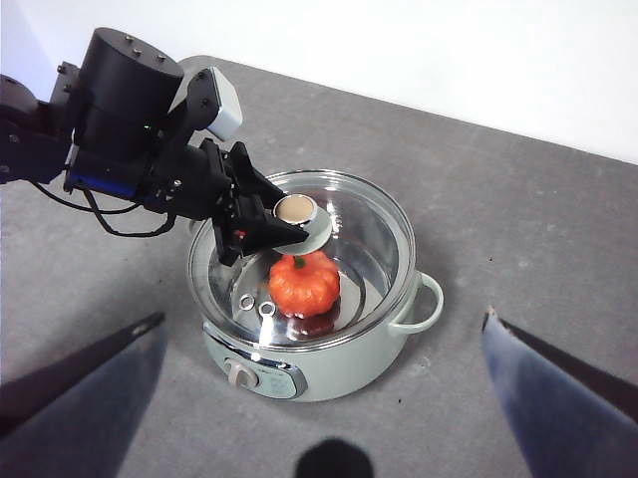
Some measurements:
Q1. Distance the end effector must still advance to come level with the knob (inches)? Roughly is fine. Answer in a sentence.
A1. The gripper's remaining advance to be level with the knob is 12 in.

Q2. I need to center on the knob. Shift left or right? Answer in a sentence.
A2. To line up with the knob, the gripper must shift left.

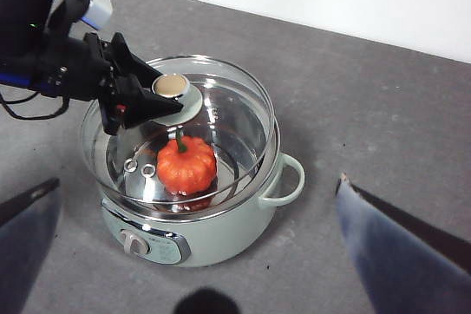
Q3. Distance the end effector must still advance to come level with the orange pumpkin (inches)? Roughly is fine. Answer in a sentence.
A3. The gripper's remaining advance to be level with the orange pumpkin is 13 in.

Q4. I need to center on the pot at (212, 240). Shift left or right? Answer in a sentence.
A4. To line up with the pot, the gripper must shift right.

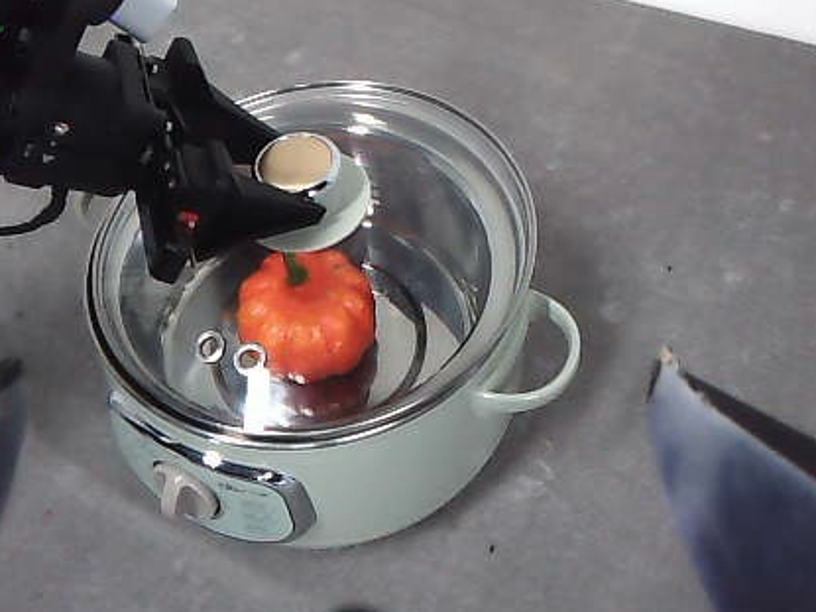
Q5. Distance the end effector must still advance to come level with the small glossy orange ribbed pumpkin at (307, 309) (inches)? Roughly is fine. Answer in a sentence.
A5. The gripper's remaining advance to be level with the small glossy orange ribbed pumpkin at (307, 309) is 13 in.

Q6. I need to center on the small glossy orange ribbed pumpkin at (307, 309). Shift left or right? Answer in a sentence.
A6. To line up with the small glossy orange ribbed pumpkin at (307, 309), the gripper must shift left.

